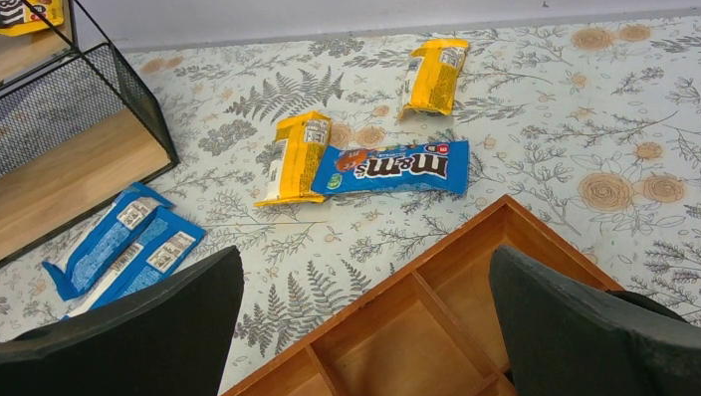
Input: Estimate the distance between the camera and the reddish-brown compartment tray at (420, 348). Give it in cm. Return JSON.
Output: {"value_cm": 29.7}
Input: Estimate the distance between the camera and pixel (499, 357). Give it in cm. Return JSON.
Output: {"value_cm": 28.0}
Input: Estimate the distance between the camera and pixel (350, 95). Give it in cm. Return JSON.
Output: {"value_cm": 49.9}
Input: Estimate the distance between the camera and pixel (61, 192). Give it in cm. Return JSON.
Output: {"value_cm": 51.5}
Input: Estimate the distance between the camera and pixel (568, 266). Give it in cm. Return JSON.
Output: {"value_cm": 27.1}
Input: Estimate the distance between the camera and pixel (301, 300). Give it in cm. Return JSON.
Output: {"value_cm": 35.4}
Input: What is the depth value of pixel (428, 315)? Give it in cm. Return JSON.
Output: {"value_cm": 31.0}
